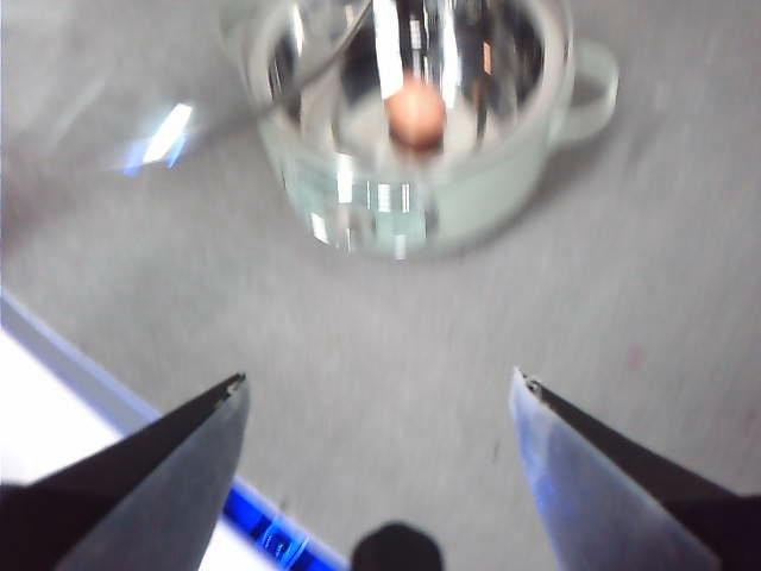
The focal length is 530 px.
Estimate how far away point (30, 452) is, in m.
0.421
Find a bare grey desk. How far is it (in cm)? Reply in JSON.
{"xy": [392, 345], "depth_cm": 43.7}
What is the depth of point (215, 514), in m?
0.112
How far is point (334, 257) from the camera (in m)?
0.472
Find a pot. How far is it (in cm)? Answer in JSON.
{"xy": [476, 179], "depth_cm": 35.6}
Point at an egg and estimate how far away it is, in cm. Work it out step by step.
Location: (415, 113)
Opposite edges: (415, 76), (415, 151)
Size in pixels = 151 − 76 = 75 px
Physical size ≈ 6.4 cm
Distance = focal length × physical size ÷ size in pixels = 530 × 6.4 ÷ 75 = 45.2 cm
